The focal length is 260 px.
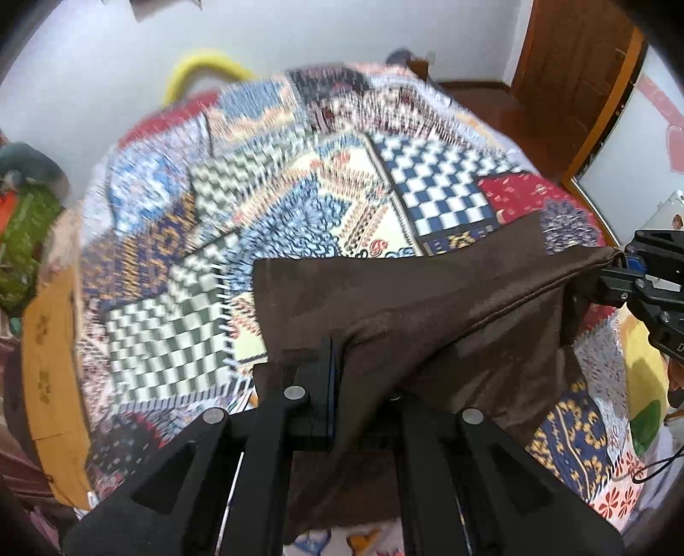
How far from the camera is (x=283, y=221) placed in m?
0.235

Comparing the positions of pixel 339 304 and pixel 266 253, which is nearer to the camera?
pixel 339 304

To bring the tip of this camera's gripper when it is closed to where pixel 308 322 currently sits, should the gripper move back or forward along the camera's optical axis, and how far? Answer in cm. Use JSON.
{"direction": "forward", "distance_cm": 3.8}

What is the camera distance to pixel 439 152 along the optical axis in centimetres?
24.9

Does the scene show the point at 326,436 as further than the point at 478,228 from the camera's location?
No

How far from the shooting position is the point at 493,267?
167 millimetres

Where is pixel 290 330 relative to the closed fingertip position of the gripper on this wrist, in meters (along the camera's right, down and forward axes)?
(-0.034, 0.001, 0.037)

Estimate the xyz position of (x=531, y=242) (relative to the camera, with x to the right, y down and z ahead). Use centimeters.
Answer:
(15.5, -2.8, 17.4)

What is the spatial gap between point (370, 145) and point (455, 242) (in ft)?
0.436

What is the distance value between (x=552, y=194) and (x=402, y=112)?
0.282 meters

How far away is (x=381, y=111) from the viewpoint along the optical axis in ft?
1.275

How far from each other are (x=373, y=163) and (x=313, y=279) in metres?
0.135

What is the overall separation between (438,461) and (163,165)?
18.84 inches

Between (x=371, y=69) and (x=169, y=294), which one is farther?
(x=371, y=69)

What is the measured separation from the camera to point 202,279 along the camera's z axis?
214mm

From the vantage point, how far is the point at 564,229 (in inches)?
8.45

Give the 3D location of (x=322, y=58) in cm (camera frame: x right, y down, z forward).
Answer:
(-9.8, -108.4, 97.5)

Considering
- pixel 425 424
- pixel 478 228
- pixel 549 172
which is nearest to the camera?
pixel 425 424

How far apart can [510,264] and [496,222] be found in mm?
79

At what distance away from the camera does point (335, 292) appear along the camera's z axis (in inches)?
7.29

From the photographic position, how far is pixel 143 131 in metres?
0.355

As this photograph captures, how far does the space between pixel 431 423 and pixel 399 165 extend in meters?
0.235

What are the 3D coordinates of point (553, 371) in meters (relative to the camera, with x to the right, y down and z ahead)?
(0.144, 0.065, 0.127)

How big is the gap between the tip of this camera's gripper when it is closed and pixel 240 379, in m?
0.110

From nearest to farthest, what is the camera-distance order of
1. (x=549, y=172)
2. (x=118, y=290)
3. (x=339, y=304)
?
(x=339, y=304), (x=118, y=290), (x=549, y=172)

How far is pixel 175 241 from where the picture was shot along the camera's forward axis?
12.65 inches

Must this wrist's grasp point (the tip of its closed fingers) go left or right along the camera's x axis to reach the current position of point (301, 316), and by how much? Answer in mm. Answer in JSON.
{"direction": "left", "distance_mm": 27}
